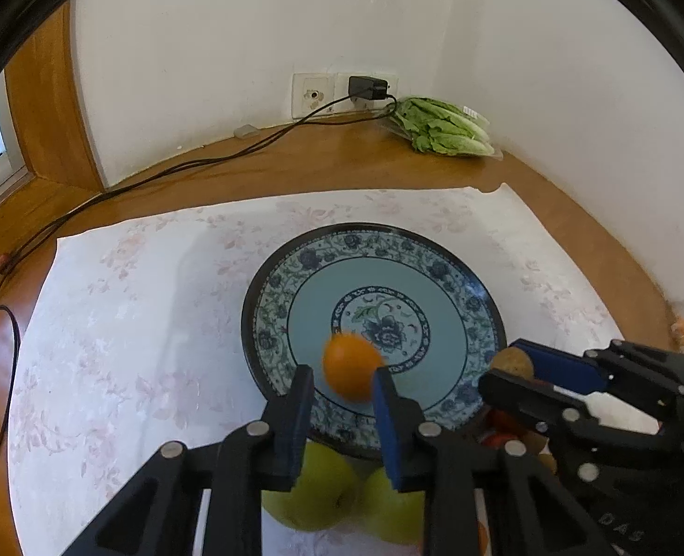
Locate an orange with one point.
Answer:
(352, 367)

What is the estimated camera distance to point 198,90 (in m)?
0.300

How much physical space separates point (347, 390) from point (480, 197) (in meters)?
0.304

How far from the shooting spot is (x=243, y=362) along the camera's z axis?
0.160m

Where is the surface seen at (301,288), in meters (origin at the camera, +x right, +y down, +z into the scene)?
(-0.028, 0.007, 0.195)

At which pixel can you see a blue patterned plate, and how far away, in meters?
(305, 281), 0.199 meters

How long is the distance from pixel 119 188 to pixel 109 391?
0.983 ft

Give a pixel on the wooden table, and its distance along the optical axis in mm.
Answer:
[305,169], 330 mm

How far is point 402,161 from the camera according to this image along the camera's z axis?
1.249 feet

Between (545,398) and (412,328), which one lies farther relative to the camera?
(412,328)

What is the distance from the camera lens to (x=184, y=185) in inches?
11.57

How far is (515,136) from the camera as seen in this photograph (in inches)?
19.95

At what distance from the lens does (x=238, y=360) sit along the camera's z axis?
0.524 feet

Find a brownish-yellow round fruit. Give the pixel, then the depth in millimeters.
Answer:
(515, 363), 113 millimeters

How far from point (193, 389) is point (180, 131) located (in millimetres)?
363

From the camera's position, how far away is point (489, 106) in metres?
0.515

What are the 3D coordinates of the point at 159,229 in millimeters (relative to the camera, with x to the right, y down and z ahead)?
(-173, -50, 229)

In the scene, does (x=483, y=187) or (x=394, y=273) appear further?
(x=483, y=187)

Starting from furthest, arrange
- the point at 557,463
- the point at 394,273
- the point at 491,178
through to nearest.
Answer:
1. the point at 491,178
2. the point at 394,273
3. the point at 557,463

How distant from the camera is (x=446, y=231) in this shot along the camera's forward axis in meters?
0.268

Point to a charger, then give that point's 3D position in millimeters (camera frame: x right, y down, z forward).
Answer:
(368, 88), at (46, -333, 418)

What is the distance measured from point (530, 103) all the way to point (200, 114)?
638 millimetres
